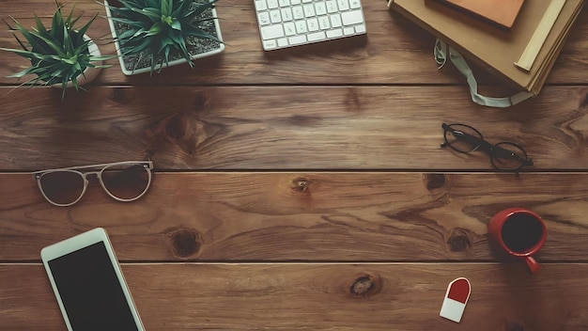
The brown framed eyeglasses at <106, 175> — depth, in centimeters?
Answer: 115.9 centimeters
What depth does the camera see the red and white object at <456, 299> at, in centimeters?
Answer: 115.9 centimeters
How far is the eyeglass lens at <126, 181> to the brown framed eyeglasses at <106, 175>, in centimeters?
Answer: 2.6 centimeters
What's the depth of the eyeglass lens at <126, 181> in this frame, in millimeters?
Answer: 1159 millimeters
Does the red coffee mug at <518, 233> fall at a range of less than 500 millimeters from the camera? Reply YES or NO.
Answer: NO
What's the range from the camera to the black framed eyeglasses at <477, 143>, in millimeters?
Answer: 1156 millimeters
